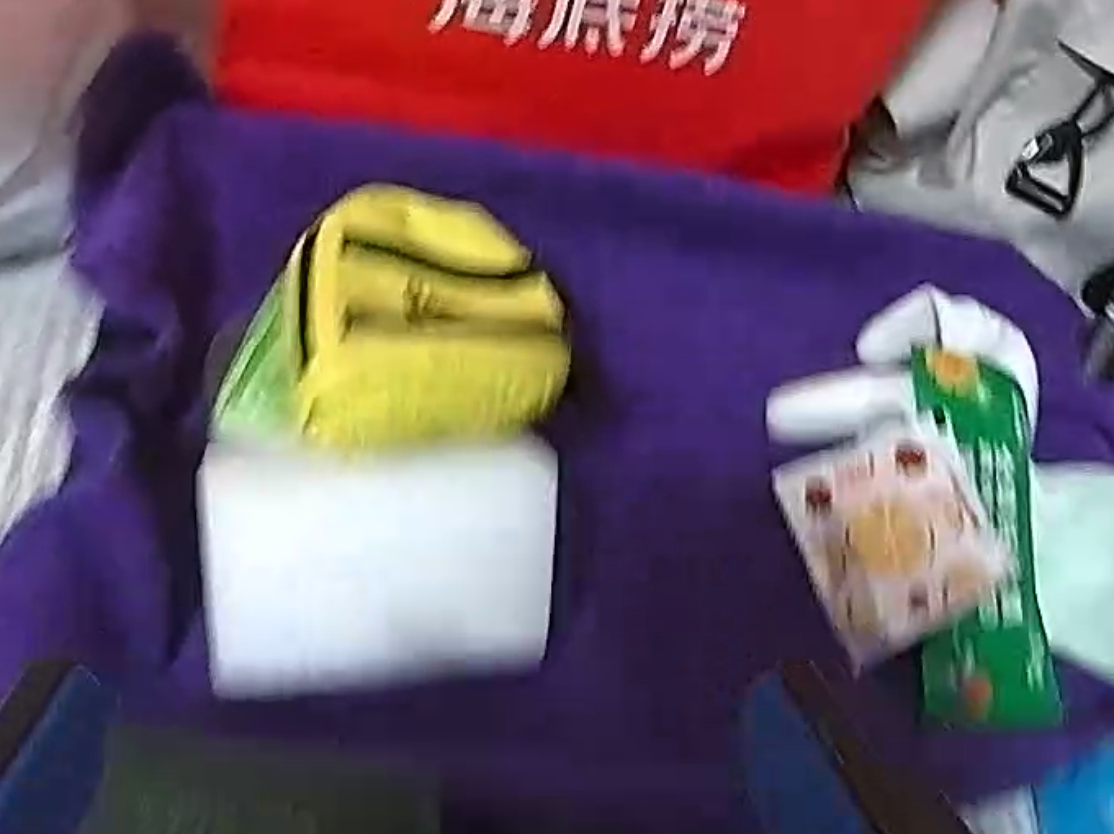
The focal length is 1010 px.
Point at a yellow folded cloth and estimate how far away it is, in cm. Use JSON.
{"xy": [426, 337], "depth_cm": 23.0}
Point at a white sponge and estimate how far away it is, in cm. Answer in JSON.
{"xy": [377, 566], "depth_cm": 22.1}
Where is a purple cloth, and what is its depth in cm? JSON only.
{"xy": [606, 664], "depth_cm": 25.8}
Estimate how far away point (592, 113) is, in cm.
31.8
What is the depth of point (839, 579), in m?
0.280
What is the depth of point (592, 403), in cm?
30.9
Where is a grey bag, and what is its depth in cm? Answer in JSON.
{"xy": [1047, 76], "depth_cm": 31.8}
